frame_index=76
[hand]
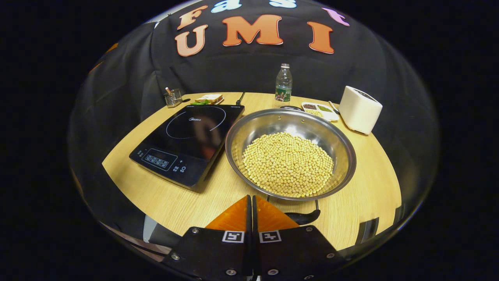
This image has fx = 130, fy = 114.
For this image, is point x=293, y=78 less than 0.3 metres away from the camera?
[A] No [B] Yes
A
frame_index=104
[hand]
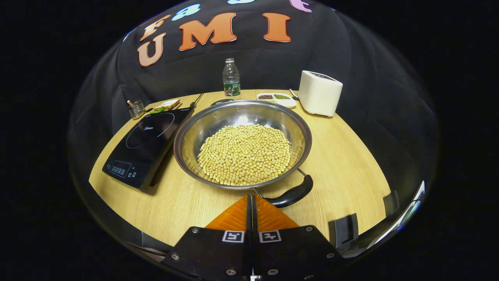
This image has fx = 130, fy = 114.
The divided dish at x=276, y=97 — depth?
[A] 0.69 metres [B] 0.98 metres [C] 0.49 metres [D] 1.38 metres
C
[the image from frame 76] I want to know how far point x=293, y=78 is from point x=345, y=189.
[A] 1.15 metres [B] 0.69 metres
B
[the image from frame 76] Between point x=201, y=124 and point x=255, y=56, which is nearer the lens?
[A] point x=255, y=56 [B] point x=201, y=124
B
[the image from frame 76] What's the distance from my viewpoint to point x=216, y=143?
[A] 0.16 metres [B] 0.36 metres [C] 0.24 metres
C
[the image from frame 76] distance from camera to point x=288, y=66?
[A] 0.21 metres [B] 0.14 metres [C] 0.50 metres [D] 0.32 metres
D
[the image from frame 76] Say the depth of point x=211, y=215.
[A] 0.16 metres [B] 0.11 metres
A
